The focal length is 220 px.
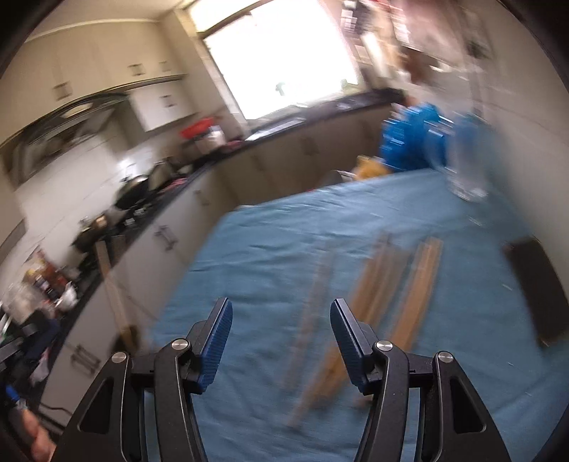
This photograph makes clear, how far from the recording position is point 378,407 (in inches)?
1.82

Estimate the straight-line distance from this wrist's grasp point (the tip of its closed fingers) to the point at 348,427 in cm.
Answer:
14.8

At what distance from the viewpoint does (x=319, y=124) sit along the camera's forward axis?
120.0cm

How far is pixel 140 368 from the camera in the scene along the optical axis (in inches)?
2.44

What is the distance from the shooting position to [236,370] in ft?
0.790

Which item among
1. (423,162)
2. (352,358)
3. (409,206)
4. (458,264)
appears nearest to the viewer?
(352,358)

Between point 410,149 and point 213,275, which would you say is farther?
point 410,149

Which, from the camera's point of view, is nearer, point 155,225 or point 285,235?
point 285,235

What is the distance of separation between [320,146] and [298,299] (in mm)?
1246

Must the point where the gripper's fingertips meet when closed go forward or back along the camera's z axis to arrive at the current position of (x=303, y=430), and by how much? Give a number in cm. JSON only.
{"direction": "forward", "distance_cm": 2.8}

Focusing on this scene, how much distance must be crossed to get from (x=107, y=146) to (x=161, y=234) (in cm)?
98.6

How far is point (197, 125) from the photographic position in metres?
1.632

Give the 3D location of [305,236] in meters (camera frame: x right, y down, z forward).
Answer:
(0.047, -0.017, 0.402)

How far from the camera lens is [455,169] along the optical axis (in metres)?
0.289

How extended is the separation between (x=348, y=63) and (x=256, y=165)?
120.2 centimetres

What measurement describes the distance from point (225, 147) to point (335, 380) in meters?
1.750

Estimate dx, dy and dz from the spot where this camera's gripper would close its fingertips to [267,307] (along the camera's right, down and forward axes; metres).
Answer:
(-0.019, 0.052, 0.177)

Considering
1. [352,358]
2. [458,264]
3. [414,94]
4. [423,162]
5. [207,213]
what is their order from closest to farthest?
[352,358] → [458,264] → [423,162] → [414,94] → [207,213]

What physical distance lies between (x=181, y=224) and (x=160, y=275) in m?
0.335

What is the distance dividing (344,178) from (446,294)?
0.593 m

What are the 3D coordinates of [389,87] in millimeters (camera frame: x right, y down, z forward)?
(791, -1141, 1120)

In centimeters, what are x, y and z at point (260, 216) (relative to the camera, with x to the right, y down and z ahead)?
(-4.9, -7.2, 53.8)

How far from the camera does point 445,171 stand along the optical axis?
320 millimetres

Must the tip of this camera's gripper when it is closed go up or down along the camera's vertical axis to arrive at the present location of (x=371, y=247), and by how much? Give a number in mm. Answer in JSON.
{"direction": "up", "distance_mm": 34}

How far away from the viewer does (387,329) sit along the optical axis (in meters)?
0.208

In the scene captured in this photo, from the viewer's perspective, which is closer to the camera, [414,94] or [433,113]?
[433,113]

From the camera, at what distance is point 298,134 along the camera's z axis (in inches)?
50.03
